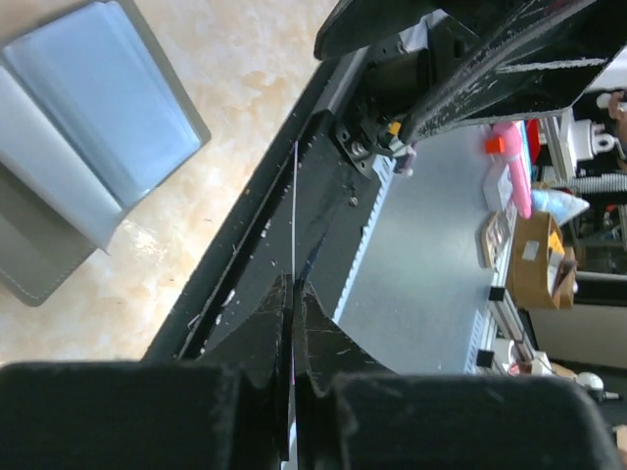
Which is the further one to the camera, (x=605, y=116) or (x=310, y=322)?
(x=605, y=116)

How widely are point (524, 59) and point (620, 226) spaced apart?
18.549 ft

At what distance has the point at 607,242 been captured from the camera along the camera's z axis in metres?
4.744

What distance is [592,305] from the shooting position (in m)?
4.114

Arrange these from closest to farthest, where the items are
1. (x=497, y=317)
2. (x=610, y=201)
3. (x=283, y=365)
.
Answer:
1. (x=283, y=365)
2. (x=497, y=317)
3. (x=610, y=201)

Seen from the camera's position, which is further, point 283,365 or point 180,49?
point 180,49

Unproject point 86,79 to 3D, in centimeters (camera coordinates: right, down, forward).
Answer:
(-12.0, -8.2, 21.6)

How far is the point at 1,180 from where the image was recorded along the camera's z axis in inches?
7.25

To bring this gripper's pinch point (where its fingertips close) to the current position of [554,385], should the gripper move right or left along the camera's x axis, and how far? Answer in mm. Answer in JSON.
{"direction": "right", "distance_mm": 27}

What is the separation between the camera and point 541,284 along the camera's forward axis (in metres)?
2.956

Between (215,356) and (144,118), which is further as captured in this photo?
(144,118)

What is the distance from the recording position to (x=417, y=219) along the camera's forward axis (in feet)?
1.820

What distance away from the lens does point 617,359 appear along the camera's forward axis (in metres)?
4.034

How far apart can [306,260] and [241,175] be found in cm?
9.8

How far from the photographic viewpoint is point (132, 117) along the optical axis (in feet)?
0.777

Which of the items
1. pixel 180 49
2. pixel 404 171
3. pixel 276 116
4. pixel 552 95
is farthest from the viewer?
pixel 404 171

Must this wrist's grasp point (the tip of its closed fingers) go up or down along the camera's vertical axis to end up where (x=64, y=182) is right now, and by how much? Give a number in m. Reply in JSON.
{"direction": "up", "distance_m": 0.046}

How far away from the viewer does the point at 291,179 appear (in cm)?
36.3

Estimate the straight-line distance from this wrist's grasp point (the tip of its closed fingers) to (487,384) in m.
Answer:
0.118

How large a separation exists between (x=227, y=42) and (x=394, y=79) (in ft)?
0.593

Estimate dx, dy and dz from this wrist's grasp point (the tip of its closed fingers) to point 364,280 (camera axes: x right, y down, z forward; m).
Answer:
(0.061, 0.028, 0.298)

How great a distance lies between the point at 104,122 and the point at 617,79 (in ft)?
1.368

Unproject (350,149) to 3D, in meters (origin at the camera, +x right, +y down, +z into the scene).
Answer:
(0.035, -0.084, 0.418)

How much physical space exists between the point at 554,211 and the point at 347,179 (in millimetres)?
3427

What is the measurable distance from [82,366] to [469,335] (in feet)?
2.383

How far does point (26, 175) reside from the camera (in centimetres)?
18.8

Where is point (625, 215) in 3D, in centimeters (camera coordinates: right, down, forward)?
(342.2, -21.1, 479.8)
